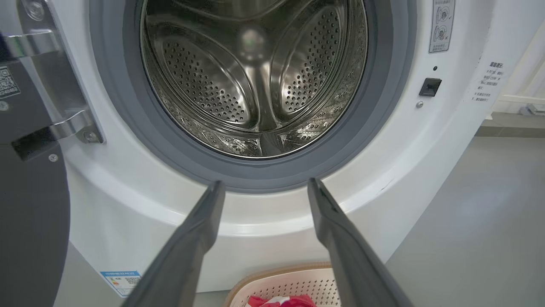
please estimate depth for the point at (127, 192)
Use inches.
Its depth is about 10.1 inches.
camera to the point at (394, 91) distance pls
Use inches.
The camera is 9.1 inches from the point at (394, 91).
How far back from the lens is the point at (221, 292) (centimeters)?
The point at (221, 292) sits about 42.4 centimeters away.
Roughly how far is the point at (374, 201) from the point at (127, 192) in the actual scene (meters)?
About 0.345 meters apart.
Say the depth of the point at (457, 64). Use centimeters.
22.2 centimeters from the camera.
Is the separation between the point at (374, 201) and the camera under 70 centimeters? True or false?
True.
